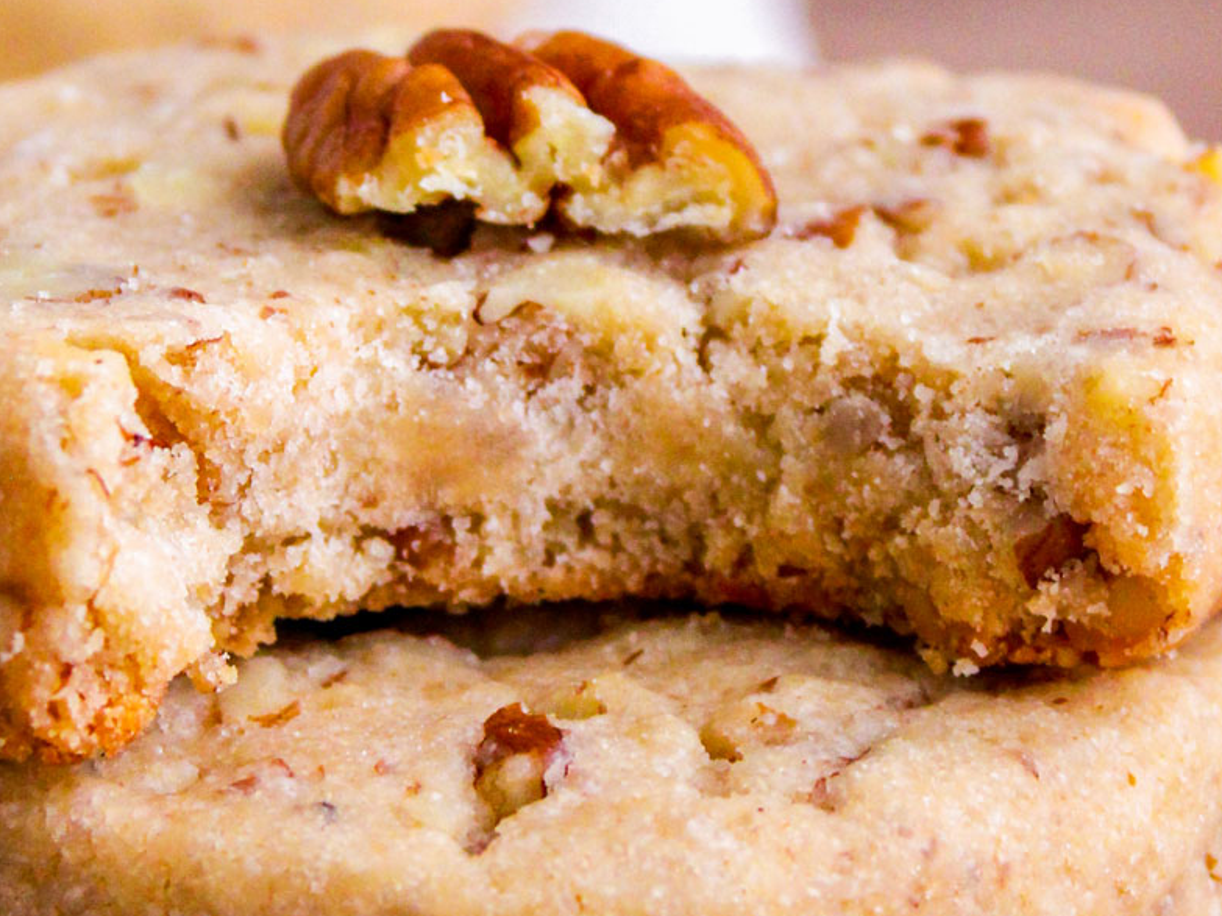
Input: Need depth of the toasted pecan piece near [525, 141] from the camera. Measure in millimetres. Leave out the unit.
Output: 201
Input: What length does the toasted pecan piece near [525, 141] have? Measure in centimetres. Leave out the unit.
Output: 1.8
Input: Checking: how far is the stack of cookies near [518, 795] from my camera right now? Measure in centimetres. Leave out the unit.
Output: 18.9
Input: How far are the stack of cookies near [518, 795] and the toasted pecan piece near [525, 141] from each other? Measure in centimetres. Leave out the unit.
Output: 2.7
